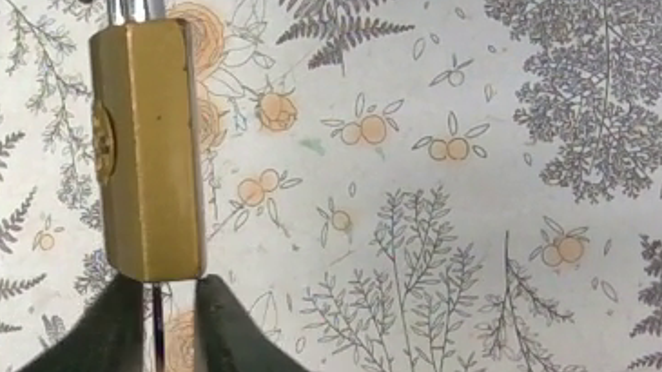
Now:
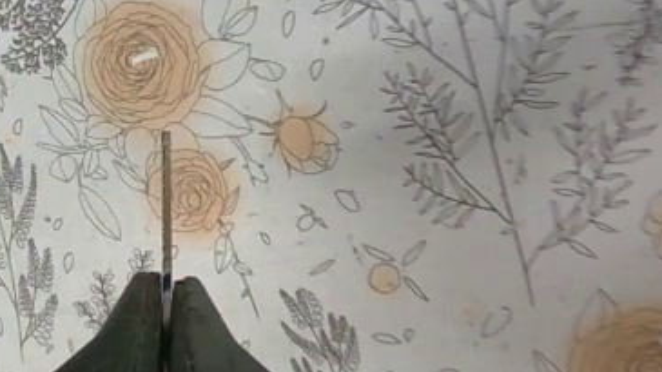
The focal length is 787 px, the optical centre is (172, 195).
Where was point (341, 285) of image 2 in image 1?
out of view
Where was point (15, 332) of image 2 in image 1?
out of view
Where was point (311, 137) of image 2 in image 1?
out of view
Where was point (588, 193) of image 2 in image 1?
out of view
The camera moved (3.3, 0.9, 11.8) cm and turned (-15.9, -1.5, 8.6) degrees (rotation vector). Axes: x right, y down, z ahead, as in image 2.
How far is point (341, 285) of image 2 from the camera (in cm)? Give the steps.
Match in image 1: out of view, so can't triangulate
Depth ≈ 23.8 cm
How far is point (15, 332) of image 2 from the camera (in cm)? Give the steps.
Match in image 1: out of view, so can't triangulate
Depth ≈ 27.3 cm
